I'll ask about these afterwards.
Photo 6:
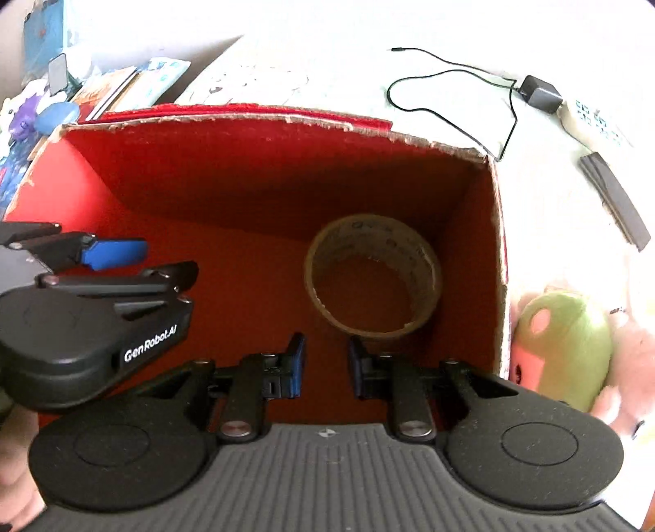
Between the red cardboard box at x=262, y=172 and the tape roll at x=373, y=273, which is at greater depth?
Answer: The tape roll is the more distant one.
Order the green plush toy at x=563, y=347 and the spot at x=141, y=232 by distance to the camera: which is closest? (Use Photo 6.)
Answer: That's the green plush toy at x=563, y=347.
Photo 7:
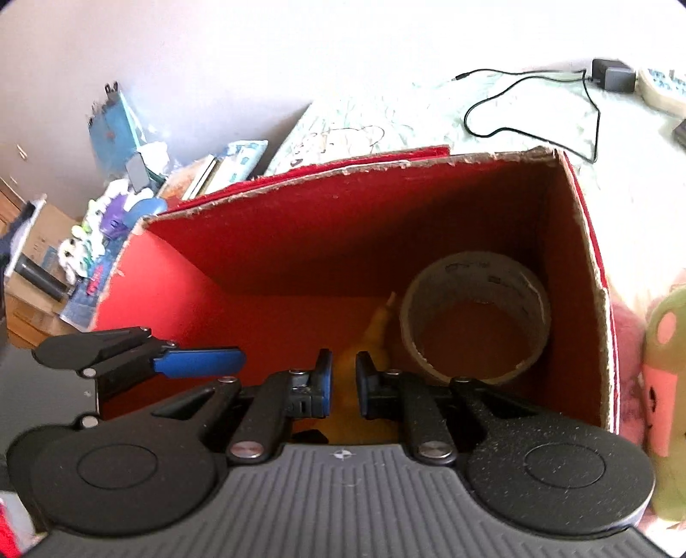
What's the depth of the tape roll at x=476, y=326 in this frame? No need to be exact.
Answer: About 8in.
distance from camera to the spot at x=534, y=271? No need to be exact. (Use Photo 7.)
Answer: Estimated at 7in.
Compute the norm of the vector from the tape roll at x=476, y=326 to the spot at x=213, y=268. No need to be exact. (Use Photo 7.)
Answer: That's roughly 9in.
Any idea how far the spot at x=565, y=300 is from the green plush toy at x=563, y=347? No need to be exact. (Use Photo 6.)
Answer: Roughly 1in in a straight line.
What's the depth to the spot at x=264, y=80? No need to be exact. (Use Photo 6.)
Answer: That's 14in.
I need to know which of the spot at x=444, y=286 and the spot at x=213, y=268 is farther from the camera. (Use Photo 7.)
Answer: The farther one is the spot at x=213, y=268.
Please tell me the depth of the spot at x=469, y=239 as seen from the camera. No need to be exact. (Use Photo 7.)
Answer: The spot at x=469, y=239 sits about 7in away.
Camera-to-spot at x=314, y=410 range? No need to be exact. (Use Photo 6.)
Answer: Depth: 8in.
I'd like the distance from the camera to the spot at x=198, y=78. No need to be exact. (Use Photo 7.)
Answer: The depth is 20in.
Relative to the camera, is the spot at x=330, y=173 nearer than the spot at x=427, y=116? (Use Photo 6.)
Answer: yes
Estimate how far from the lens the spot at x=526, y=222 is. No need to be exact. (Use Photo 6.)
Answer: I'd estimate 11in.
